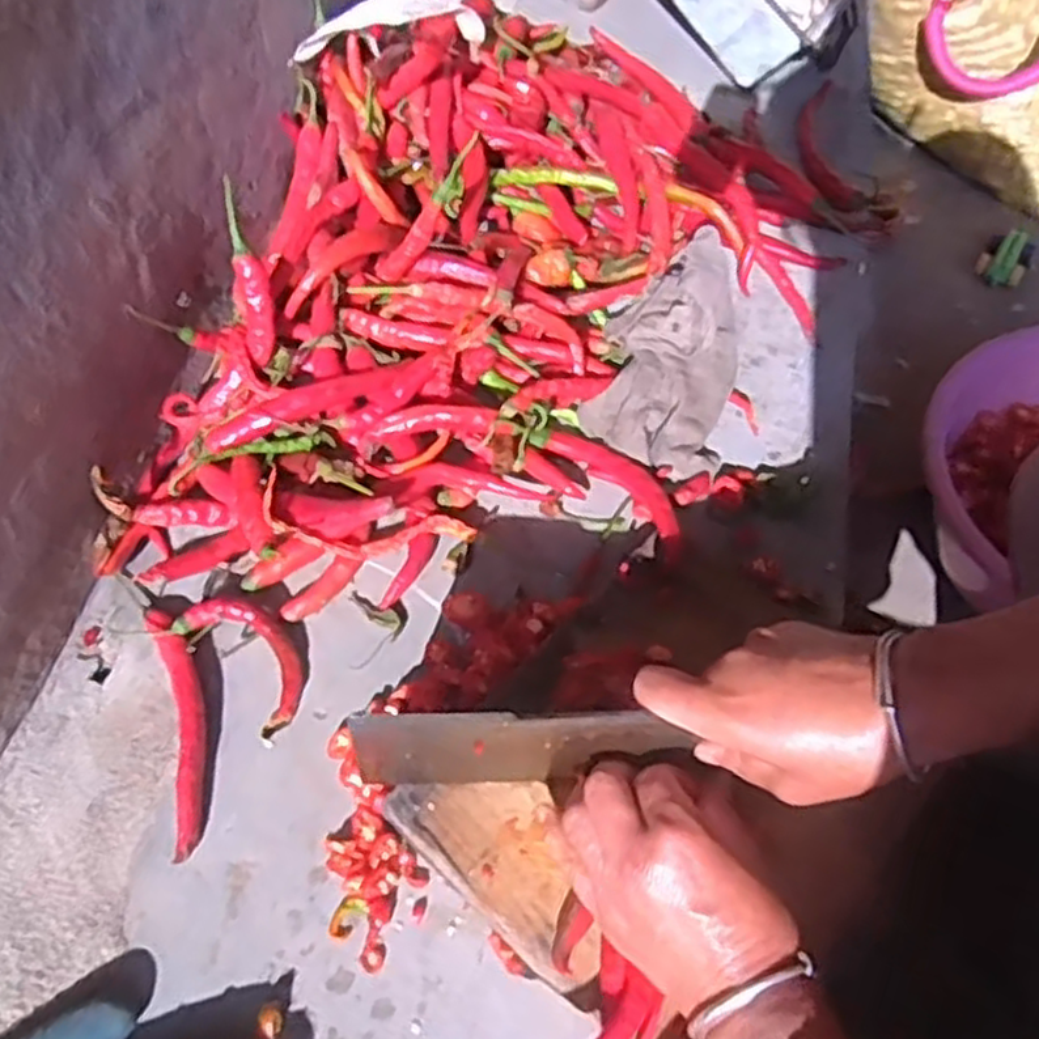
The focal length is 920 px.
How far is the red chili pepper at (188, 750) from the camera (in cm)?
51.8
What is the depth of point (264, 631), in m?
0.531
